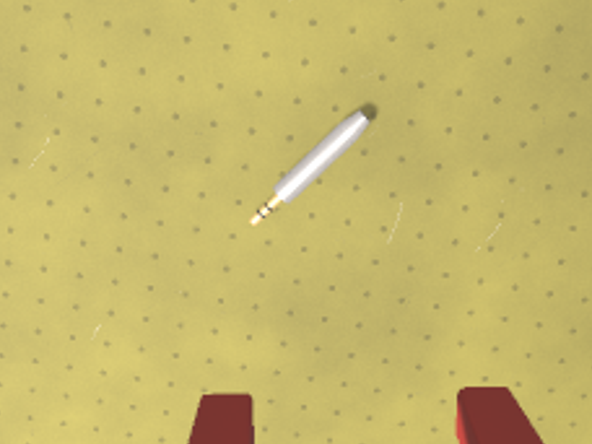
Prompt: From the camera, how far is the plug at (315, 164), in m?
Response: Roughly 0.255 m.

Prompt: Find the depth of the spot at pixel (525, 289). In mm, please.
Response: About 279 mm from the camera.

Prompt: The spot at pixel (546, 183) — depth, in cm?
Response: It's 26.6 cm away.

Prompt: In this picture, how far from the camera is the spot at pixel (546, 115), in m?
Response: Looks like 0.257 m.

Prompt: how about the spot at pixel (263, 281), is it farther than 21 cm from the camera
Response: Yep.

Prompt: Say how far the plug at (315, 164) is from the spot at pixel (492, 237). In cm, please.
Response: approx 6.8 cm

